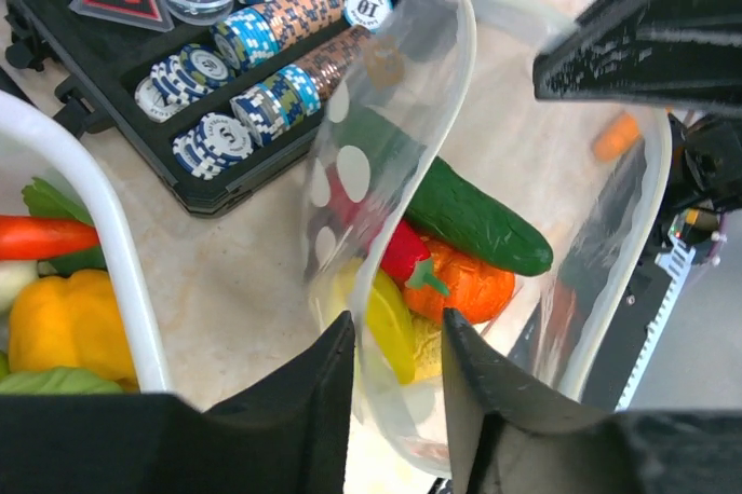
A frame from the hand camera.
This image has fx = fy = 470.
- Centring the red pepper @ (19, 237) horizontally in the frame: does it need to travel right or left?
= right
- if the yellow pepper @ (67, 333) stays where it is, does the gripper have to go left to line up with it?
= Yes
- When the red pepper @ (19, 237) is moved to the yellow pepper @ (67, 333), is the motion up or down in the image?
= down
